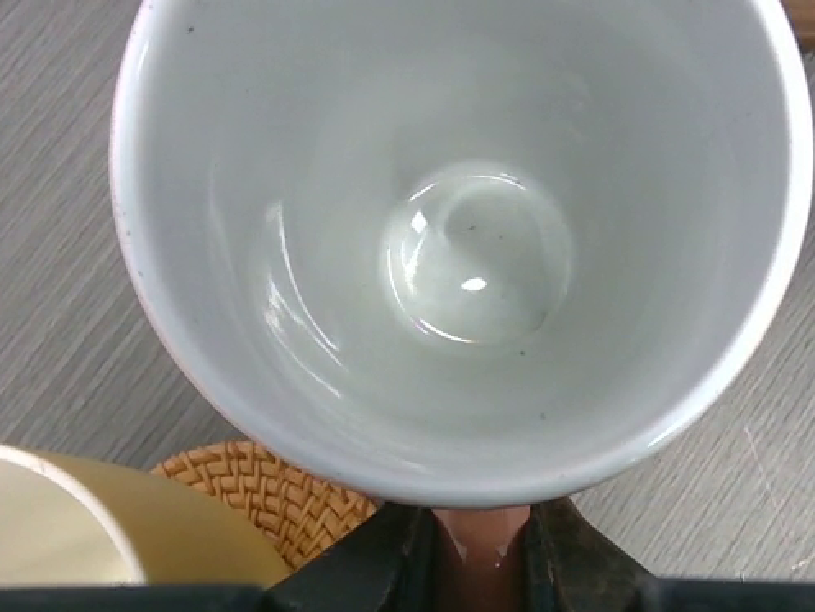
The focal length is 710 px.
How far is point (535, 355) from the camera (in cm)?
14.3
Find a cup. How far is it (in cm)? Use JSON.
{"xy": [463, 189], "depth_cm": 15.2}
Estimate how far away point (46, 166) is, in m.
0.250
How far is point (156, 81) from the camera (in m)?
0.081
